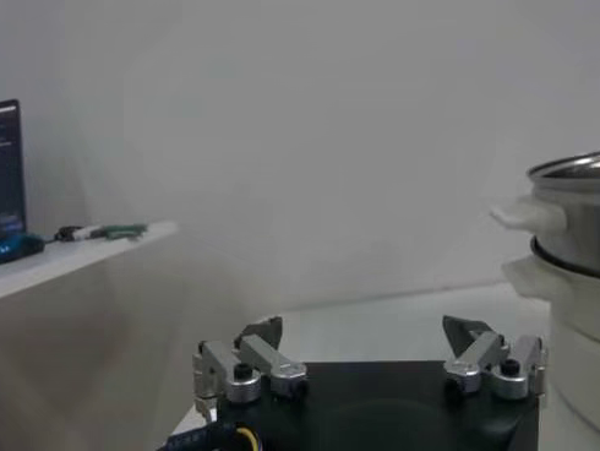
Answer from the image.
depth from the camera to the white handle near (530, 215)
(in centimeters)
32.8 cm
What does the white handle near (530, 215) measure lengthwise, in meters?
0.065 m
